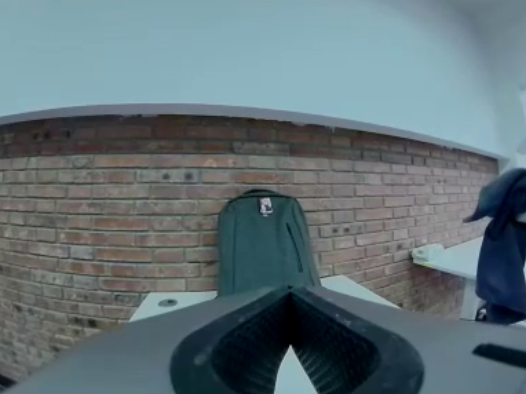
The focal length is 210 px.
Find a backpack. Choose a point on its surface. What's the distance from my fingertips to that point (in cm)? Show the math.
Where the fingertips would meet: at (299, 282), depth ≈ 11.0 cm
Backpack: at (263, 227), depth ≈ 64.7 cm
Ahead = object depth − fingertip depth = 64.7 − 11.0 = 53.7 cm
Right of the fingertips ≈ -7.7 cm
Down from the fingertips ≈ 7.6 cm
Straight-line distance = √(ahead² + right² + down²) = √(53.7² + (-7.7)² + 7.6²) = 54.8 cm
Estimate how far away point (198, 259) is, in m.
0.72
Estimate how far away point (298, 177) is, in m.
0.86
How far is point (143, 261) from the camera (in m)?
0.66
